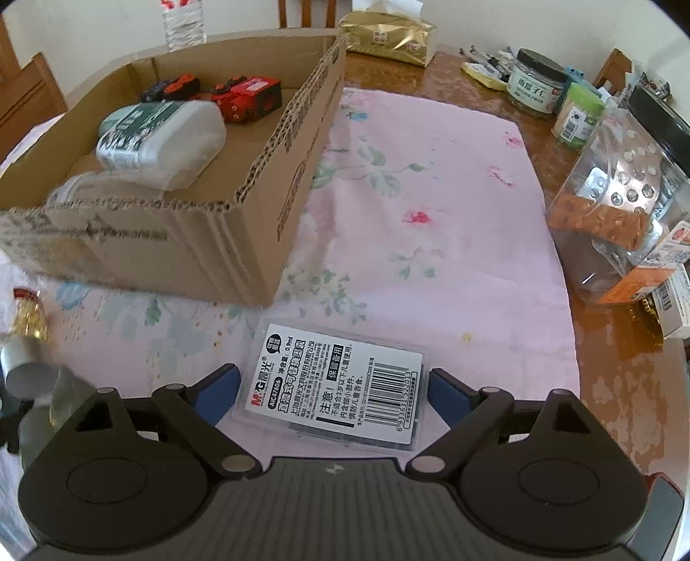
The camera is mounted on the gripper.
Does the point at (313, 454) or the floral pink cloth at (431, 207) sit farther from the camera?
the floral pink cloth at (431, 207)
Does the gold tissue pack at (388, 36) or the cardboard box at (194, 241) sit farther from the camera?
the gold tissue pack
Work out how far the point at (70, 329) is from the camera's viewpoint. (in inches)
6.3 inches
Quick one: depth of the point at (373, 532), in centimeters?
3.9 centimeters
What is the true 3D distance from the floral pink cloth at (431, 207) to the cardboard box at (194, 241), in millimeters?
158 millimeters
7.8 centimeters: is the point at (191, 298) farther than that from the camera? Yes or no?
yes
